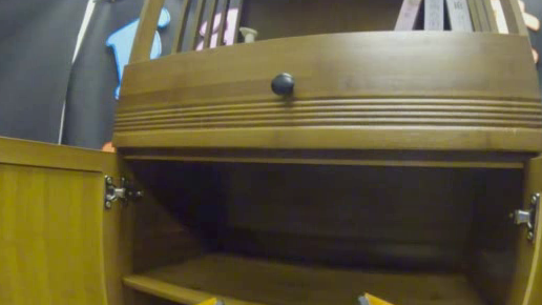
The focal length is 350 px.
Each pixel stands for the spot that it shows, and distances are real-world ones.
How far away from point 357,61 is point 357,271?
421 millimetres

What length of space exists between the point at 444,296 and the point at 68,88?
122.5 centimetres

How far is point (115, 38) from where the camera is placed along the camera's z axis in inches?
39.68

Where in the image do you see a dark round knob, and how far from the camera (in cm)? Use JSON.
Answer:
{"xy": [282, 85], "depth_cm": 34.0}

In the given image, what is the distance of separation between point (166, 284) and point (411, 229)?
17.69 inches

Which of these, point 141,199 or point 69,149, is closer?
point 69,149

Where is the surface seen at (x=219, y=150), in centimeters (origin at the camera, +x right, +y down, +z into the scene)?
(-5.8, -0.2, 37.5)

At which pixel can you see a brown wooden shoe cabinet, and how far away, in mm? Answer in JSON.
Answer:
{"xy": [327, 95], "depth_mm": 335}

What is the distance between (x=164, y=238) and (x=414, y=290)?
414mm

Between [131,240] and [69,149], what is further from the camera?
[131,240]

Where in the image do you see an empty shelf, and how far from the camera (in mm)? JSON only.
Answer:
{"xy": [316, 295], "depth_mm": 441}

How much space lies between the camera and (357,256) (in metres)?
0.611

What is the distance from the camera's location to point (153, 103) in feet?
1.355

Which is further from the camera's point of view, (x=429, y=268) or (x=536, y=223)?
(x=429, y=268)

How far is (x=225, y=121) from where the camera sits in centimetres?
36.9

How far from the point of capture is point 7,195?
0.266 metres

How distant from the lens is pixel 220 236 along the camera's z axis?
707mm

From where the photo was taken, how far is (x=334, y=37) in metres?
0.349

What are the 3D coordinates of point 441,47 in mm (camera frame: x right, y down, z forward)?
(177, -127, 305)

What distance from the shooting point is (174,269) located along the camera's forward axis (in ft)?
1.688
